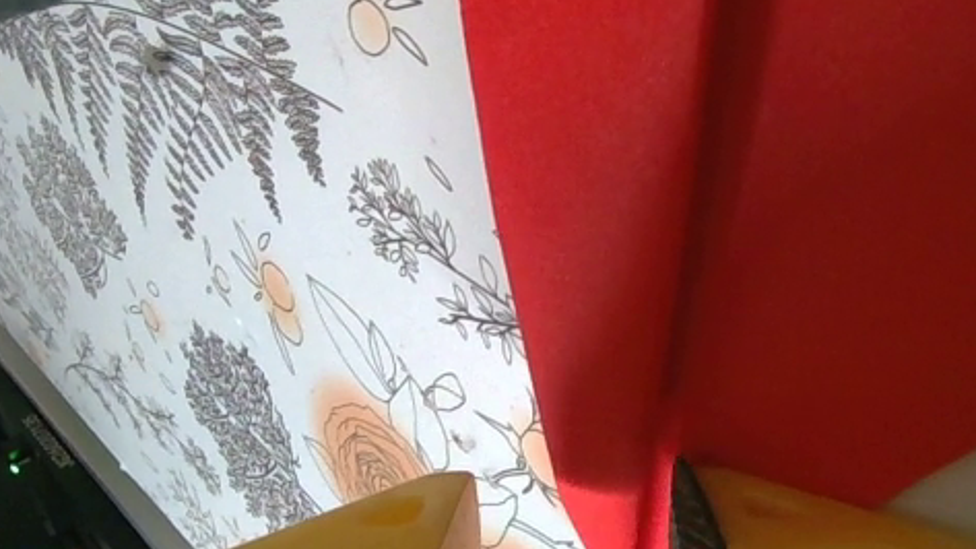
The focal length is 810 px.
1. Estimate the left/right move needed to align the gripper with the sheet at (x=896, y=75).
About 0.024 metres right.
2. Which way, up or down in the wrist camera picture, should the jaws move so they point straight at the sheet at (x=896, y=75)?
I'd say up.
